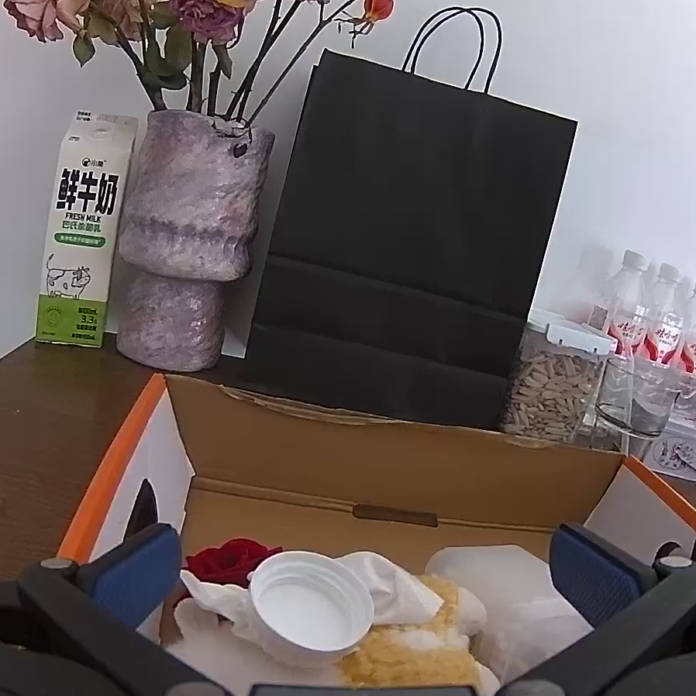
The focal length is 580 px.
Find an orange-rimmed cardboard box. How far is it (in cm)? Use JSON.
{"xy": [231, 463], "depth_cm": 34.8}
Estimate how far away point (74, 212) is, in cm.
48.3
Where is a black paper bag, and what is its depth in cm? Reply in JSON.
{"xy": [411, 229], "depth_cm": 51.4}
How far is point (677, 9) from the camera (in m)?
0.549
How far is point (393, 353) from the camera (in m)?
0.544
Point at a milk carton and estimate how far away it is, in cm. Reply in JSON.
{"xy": [93, 162], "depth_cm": 47.3}
